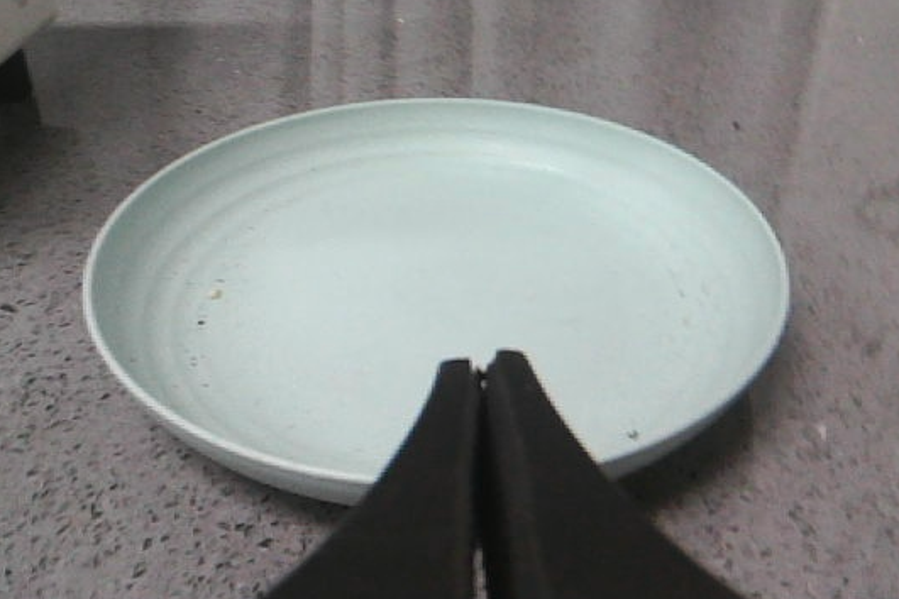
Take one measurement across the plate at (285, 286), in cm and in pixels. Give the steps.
Physical size: about 18.7 cm
Edges: (90, 329), (782, 259)
Apparent size = sqrt((782 - 90)^2 + (329 - 259)^2) = 696 px
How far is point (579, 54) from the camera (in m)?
0.48
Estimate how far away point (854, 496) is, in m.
0.20
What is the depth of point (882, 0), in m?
0.58
